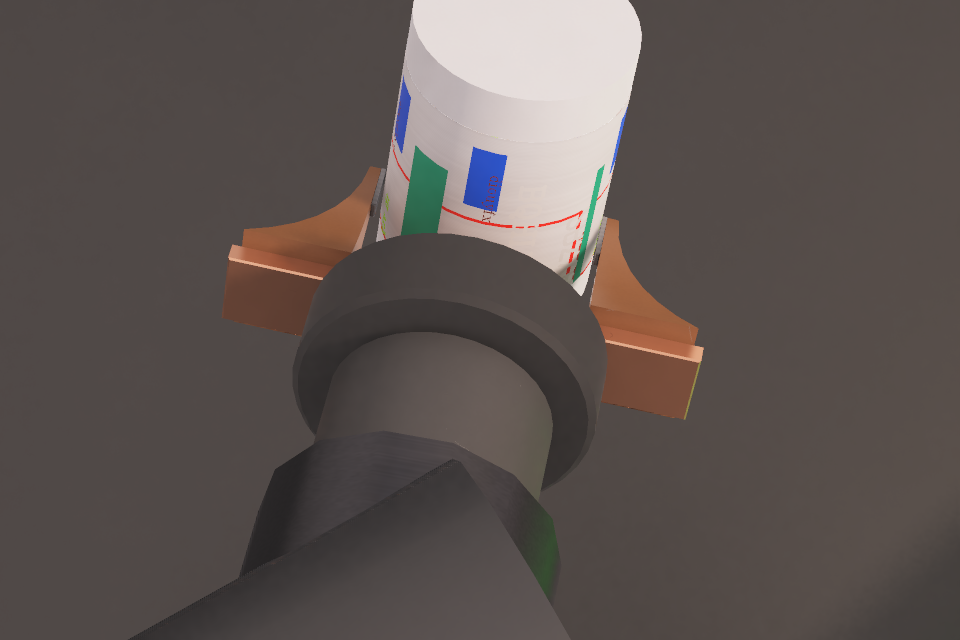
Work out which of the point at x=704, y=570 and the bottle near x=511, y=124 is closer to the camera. The bottle near x=511, y=124.
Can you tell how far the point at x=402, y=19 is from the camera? 122.9 cm.
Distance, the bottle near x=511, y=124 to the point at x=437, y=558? 15.7 cm.
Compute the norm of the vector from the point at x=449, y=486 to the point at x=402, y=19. 51.9 cm.
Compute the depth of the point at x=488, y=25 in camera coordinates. 84.2 cm.
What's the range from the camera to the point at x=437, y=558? 71.6 cm.
